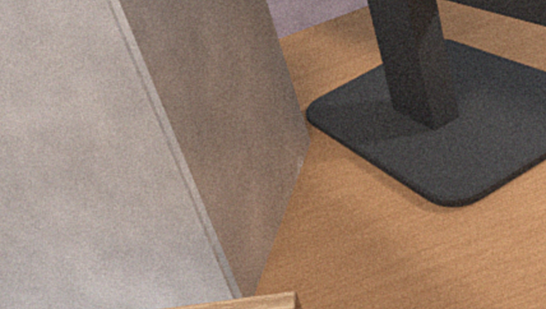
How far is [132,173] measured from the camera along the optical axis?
1.404ft

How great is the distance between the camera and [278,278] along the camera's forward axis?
19.59 inches

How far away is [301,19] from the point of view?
199.1 centimetres

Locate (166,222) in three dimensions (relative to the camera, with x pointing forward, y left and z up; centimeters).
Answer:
(44.5, 6.7, -4.3)

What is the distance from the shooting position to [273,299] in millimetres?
399

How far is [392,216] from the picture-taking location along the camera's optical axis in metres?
0.52

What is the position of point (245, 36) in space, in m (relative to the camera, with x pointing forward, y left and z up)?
(0.516, 0.020, 0.087)

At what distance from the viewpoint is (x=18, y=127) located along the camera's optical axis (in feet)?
1.41

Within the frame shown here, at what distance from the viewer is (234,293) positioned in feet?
1.55

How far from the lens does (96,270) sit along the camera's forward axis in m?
0.49

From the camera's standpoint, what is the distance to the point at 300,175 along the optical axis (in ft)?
1.95
